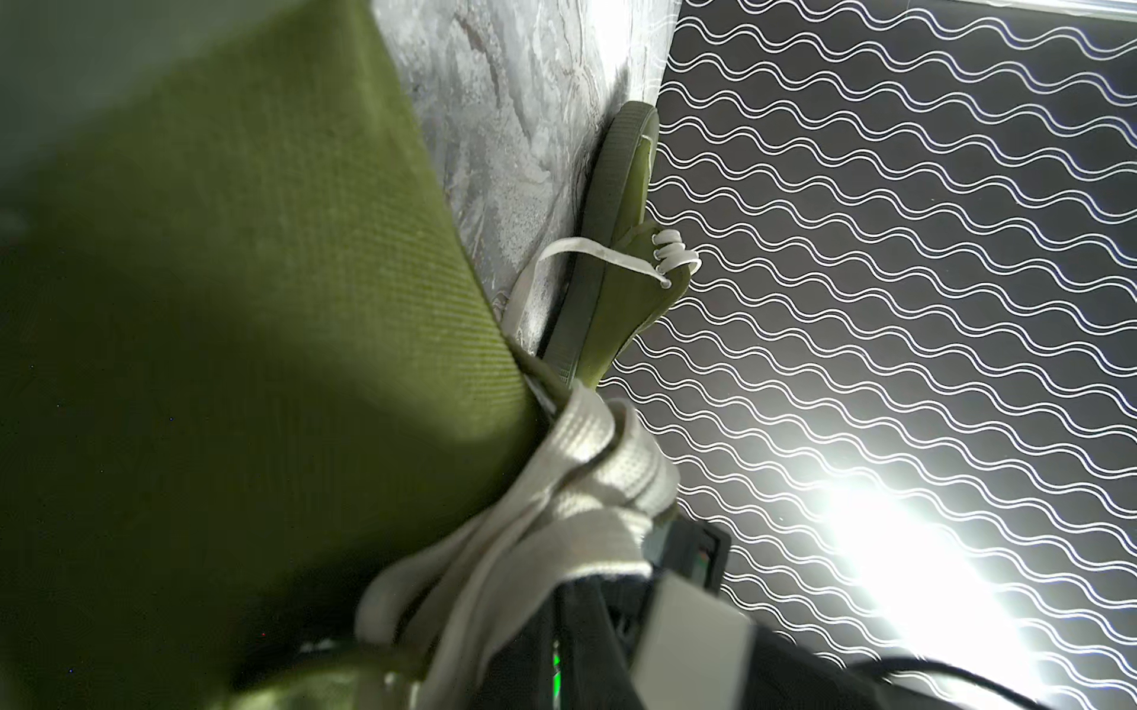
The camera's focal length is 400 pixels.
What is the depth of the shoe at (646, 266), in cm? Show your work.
True span ≈ 9.2 cm
Edges: (581, 227), (685, 289)
Span in pixels = √((685 − 581)² + (289 − 227)²) = 121 px
Depth = focal length × true span / span in pixels = 400 × 9.2 / 121 = 30.4 cm
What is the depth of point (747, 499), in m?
0.679
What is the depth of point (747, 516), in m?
0.683
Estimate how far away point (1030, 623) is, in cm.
59.4
